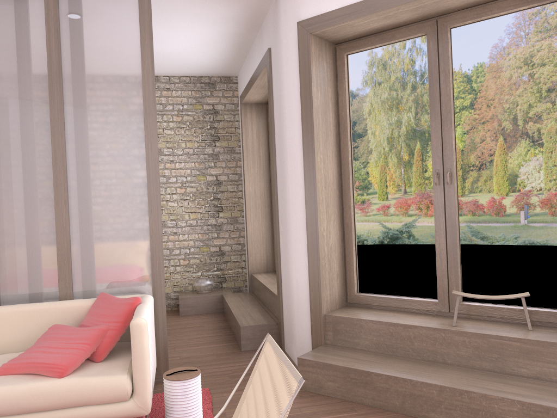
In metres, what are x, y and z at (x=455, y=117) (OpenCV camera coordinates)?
(1.32, -0.68, 3.60)

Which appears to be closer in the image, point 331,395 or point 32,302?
point 331,395

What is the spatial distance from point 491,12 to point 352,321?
8.12 ft

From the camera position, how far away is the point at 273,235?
6.54 metres

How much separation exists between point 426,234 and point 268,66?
215 centimetres

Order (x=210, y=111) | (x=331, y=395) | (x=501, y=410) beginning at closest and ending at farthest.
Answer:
(x=501, y=410) → (x=331, y=395) → (x=210, y=111)

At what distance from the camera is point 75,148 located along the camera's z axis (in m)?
3.77

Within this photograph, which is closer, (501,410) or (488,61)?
(501,410)

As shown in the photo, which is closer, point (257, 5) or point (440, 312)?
point (440, 312)

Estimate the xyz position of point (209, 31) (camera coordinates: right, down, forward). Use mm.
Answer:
(-722, -1865, 5065)

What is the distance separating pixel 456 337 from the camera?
10.8ft

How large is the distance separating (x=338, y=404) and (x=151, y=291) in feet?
5.54

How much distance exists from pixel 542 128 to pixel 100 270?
133 inches

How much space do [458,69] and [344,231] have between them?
158 cm

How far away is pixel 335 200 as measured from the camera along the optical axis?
4123 mm

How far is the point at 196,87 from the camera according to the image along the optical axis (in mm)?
6755

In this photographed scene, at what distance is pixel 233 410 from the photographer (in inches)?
130

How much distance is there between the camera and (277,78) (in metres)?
4.38

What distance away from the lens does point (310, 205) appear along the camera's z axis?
12.9ft

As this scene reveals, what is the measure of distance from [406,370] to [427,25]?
2.54 m

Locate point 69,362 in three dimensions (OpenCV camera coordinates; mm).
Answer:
(-1240, 911, 2860)

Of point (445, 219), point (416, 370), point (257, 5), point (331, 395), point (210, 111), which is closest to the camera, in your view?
point (416, 370)

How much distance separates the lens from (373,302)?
404 cm
